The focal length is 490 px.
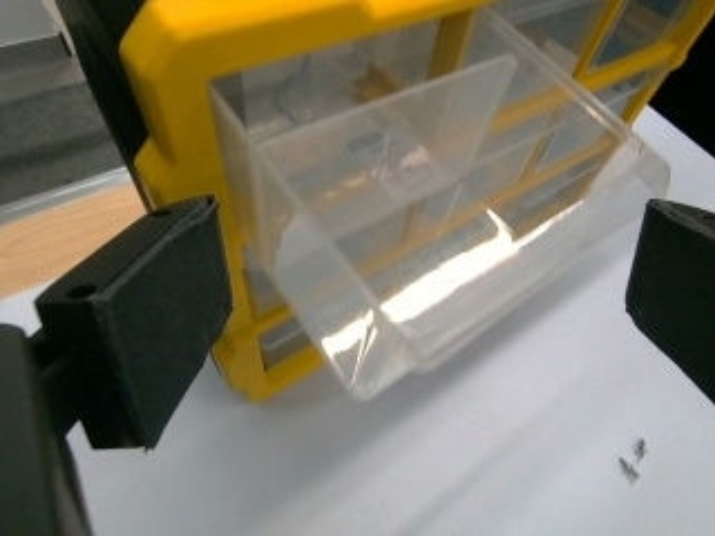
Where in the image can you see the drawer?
[430,224]

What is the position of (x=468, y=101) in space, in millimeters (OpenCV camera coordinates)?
(44, -66, 190)

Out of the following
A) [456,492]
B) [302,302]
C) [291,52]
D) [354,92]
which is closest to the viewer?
[291,52]

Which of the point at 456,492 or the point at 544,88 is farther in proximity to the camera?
the point at 456,492

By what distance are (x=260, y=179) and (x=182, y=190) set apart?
39 millimetres

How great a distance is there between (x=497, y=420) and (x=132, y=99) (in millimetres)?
353

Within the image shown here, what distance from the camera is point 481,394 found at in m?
0.410

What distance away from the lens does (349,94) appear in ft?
0.666

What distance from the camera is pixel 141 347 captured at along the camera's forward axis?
0.242ft

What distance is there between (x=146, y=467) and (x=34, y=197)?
119.1cm

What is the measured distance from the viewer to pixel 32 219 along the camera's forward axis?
499 mm

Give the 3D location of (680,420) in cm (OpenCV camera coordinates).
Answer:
(29.0, 13.8, 40.9)

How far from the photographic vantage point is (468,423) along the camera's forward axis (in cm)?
39.5

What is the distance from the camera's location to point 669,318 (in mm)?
83

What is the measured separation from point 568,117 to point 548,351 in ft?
1.005

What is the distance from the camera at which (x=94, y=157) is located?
1.387m

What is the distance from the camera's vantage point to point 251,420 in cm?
38.4

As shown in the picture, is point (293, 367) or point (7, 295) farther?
point (7, 295)
